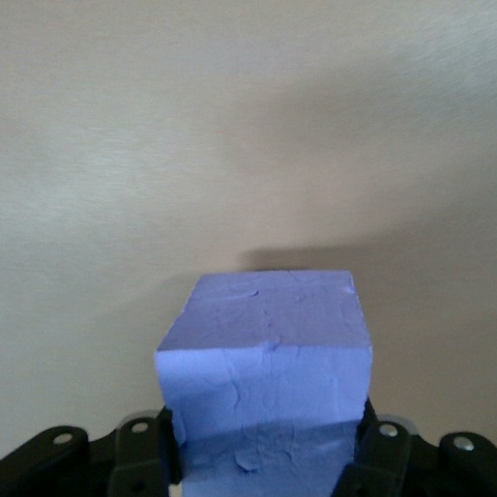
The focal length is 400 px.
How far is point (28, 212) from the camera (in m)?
0.19
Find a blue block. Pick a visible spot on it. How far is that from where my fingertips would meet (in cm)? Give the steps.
Where the fingertips would meet: at (274, 404), depth ≈ 16.4 cm
Blue block: at (265, 356), depth ≈ 10.9 cm
Forward = object depth - fingertip depth = 10.9 - 16.4 = -5.5 cm
Right of the fingertips ≈ 0.1 cm
Down from the fingertips ≈ -3.4 cm
Total distance = √(forward² + right² + down²) = √((-5.5)² + 0.1² + (-3.4)²) = 6.5 cm
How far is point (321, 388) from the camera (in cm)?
11.2
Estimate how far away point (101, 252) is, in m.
0.19
